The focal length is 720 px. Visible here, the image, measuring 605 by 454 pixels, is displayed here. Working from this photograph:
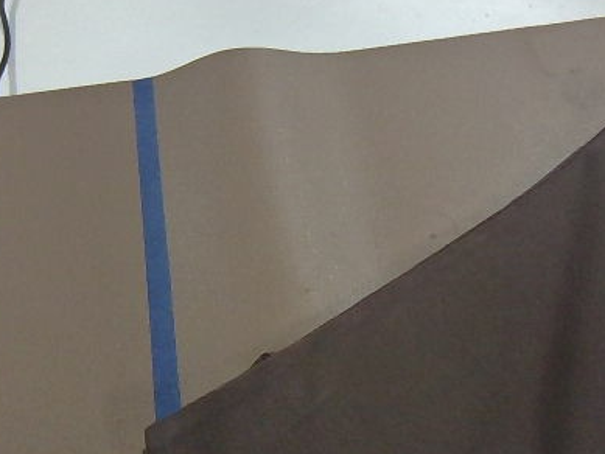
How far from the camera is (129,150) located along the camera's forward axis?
0.355 m

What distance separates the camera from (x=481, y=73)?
14.53 inches

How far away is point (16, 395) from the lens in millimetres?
294

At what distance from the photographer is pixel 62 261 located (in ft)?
1.065

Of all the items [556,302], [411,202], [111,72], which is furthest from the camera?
[111,72]

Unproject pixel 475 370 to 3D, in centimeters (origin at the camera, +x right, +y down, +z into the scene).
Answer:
(6.9, 5.8, 28.4)

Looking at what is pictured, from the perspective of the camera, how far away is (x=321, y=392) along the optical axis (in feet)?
0.919

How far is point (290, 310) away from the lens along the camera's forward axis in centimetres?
30.6

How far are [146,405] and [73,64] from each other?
311 mm

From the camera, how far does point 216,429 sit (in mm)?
273

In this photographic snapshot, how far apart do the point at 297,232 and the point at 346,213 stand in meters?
0.024

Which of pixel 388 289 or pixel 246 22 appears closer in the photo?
pixel 388 289

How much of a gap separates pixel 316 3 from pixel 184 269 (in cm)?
30.3

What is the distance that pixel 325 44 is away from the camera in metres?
0.528

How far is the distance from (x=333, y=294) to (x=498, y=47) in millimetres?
167

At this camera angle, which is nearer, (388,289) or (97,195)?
(388,289)

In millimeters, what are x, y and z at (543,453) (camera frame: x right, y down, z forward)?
(92, 87, 266)

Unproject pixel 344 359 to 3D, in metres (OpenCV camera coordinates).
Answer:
(0.017, 0.053, 0.288)

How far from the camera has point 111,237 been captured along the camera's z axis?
12.99 inches

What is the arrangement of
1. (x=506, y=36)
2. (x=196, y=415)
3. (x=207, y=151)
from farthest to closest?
(x=506, y=36) → (x=207, y=151) → (x=196, y=415)

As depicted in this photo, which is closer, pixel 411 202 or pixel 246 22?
pixel 411 202

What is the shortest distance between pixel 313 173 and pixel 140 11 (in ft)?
0.898

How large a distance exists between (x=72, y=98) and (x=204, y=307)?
136 millimetres
